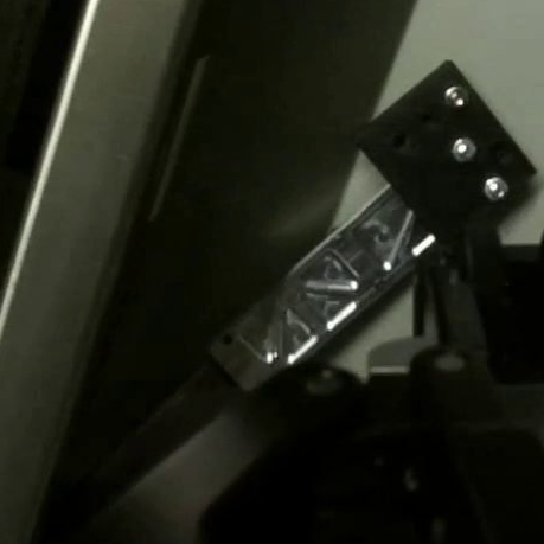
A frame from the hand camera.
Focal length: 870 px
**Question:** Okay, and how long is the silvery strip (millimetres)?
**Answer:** 63

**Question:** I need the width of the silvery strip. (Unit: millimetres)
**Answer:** 21

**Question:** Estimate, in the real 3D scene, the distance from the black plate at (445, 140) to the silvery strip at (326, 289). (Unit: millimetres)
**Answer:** 50

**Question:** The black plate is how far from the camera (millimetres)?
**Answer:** 211

